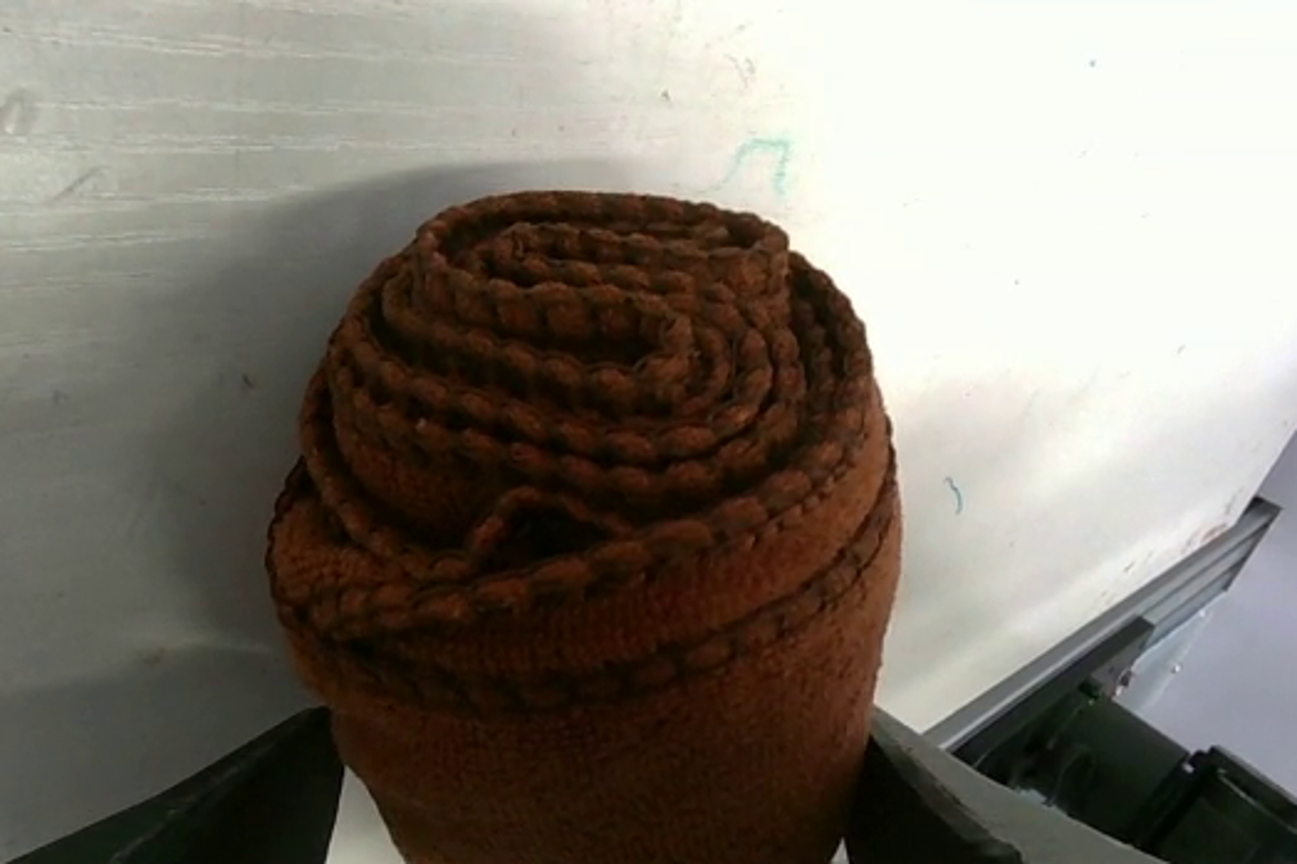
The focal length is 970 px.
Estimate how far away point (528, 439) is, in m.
0.088
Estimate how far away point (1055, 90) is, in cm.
19.4
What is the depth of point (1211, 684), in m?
0.735
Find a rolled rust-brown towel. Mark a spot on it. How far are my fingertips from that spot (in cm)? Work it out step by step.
Where the fingertips would meet: at (588, 714), depth ≈ 14.8 cm
Rolled rust-brown towel: at (577, 449), depth ≈ 8.7 cm
Ahead = object depth − fingertip depth = 8.7 − 14.8 = -6.1 cm
Right of the fingertips ≈ 0.2 cm
Down from the fingertips ≈ -3.4 cm
Straight-line distance = √(ahead² + right² + down²) = √((-6.1)² + 0.2² + (-3.4)²) = 7.0 cm
